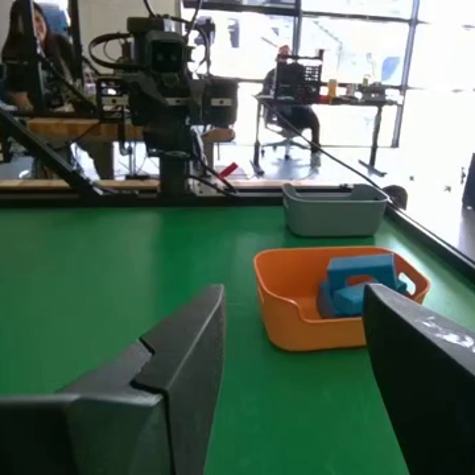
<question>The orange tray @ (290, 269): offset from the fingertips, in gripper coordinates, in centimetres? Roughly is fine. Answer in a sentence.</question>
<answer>In the end effector's own frame, reaching the orange tray @ (290, 269) takes a move of 2 centimetres to the right, 13 centimetres down and 30 centimetres forward.</answer>
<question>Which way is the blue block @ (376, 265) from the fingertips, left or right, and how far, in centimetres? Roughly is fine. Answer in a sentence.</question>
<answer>The sideways correction needed to align the end effector with the blue block @ (376, 265) is 9 centimetres to the right.</answer>
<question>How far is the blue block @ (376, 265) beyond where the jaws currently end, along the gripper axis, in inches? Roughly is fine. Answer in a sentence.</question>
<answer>Looking down the gripper's axis, the fingertips are behind the blue block @ (376, 265) by 10 inches.</answer>
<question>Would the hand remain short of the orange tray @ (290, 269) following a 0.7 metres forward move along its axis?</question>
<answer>No.</answer>
